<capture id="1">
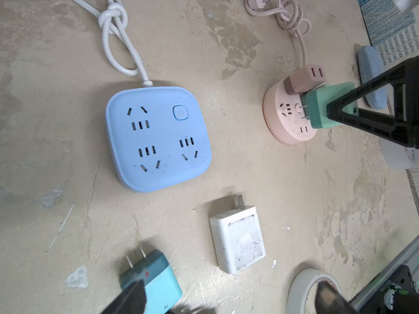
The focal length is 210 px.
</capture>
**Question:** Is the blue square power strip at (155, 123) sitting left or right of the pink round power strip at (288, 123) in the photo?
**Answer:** left

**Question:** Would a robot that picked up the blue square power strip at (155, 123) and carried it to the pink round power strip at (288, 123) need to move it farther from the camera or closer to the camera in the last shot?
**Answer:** farther

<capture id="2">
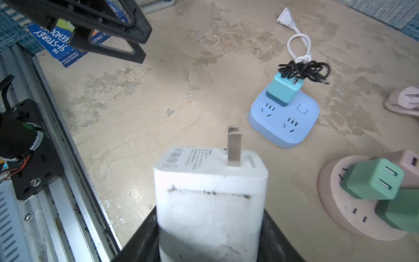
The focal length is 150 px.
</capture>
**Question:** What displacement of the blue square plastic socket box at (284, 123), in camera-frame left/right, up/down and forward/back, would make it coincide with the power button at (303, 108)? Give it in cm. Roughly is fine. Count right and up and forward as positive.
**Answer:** [+4, +3, +1]

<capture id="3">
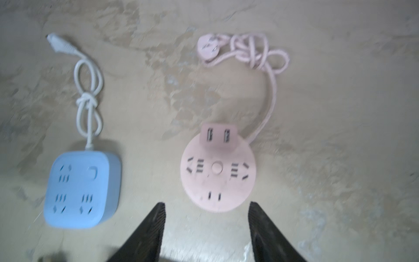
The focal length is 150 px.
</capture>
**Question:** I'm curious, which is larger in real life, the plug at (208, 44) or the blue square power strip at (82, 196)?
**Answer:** blue square power strip

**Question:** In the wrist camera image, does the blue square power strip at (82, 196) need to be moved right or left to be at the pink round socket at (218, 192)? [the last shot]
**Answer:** right

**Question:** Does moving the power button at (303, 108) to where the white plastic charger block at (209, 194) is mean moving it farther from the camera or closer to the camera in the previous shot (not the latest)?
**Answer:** closer

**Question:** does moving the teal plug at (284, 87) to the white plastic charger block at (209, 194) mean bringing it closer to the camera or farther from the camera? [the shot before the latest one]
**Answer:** closer

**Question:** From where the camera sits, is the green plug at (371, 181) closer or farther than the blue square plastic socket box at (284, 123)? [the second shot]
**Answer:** closer

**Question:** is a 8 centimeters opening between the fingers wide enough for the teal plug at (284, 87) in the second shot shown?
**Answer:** Yes

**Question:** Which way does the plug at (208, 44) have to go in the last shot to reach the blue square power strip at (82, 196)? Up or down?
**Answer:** down

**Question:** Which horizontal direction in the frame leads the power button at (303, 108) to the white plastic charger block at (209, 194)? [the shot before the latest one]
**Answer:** left

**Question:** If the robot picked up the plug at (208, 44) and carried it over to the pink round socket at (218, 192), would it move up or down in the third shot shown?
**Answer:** down

